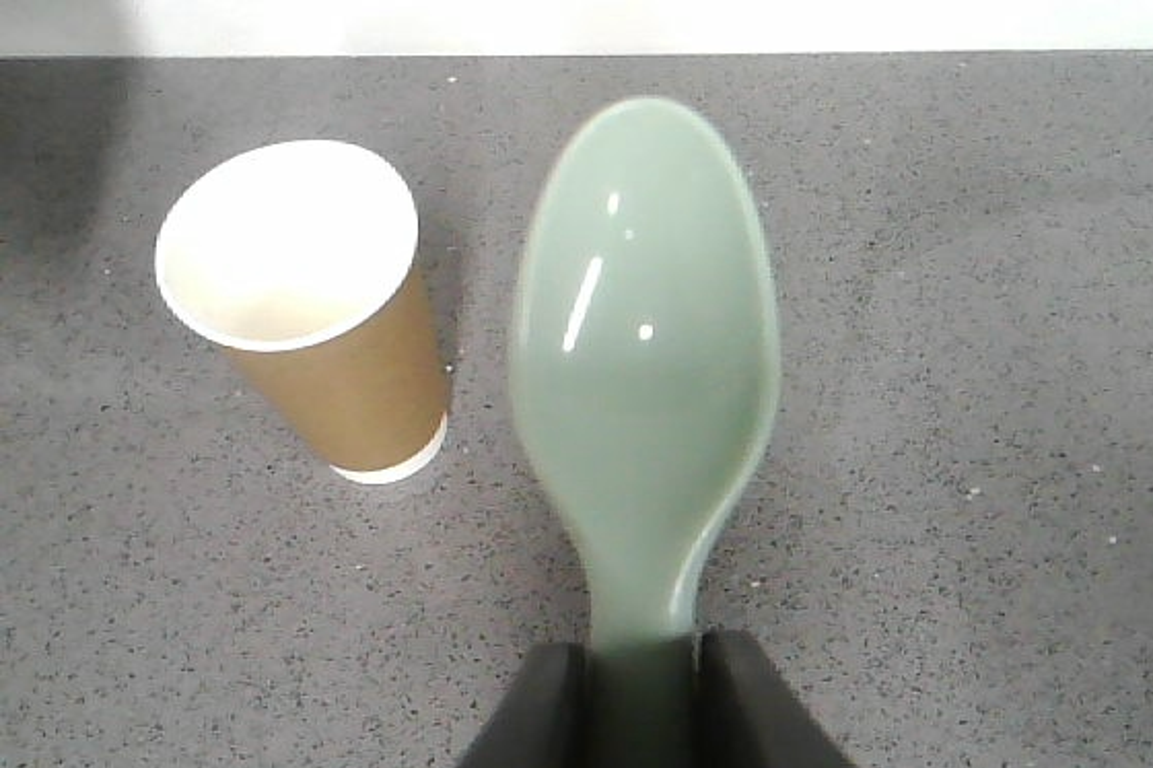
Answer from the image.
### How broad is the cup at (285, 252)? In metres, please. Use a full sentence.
The real-world width of the cup at (285, 252) is close to 0.082 m.

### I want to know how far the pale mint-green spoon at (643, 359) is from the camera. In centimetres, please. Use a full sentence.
Along the camera's viewing axis, the pale mint-green spoon at (643, 359) is 15.3 cm out.

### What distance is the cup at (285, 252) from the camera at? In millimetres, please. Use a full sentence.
The range from the camera to the cup at (285, 252) is 390 mm.

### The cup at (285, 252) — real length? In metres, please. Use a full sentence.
Based on the photo, the length of the cup at (285, 252) is estimated at 0.130 m.

